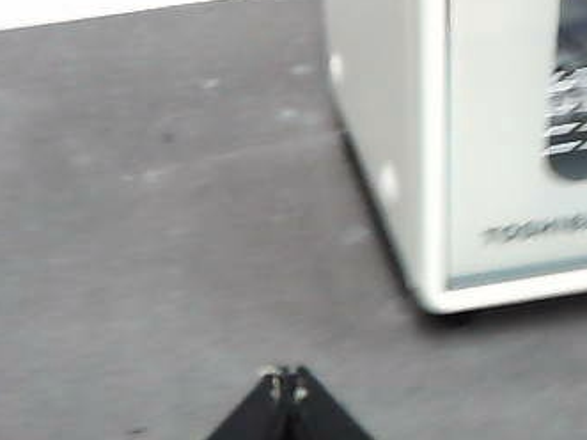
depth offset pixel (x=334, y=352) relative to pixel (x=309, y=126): -172 mm
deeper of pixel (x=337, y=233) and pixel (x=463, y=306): pixel (x=337, y=233)
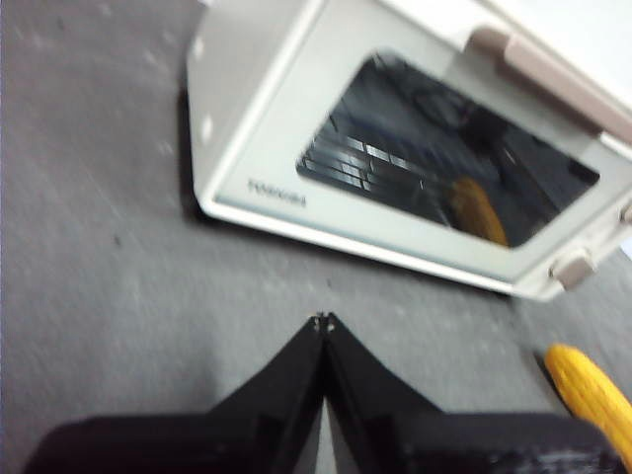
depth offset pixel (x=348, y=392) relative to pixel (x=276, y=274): -216 mm
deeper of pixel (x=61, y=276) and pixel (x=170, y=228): pixel (x=170, y=228)
